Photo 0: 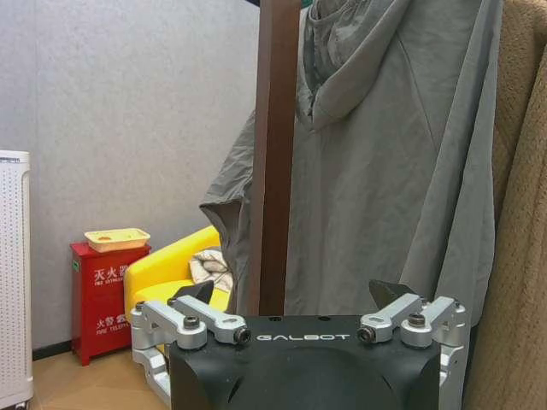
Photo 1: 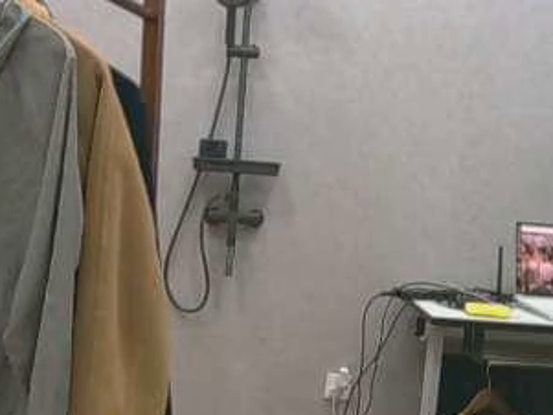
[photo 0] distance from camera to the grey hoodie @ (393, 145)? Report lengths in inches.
13.1 in

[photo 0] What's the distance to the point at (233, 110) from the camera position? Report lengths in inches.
91.8 in

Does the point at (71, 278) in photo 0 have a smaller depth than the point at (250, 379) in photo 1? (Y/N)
Y

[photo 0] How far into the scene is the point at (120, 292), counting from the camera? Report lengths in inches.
68.1 in

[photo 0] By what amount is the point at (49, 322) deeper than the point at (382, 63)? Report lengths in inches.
54.1 in

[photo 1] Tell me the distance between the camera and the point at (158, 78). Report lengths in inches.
63.3 in

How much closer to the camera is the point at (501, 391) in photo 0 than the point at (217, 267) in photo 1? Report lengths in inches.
84.6 in

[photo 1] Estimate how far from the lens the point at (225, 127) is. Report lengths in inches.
94.9 in

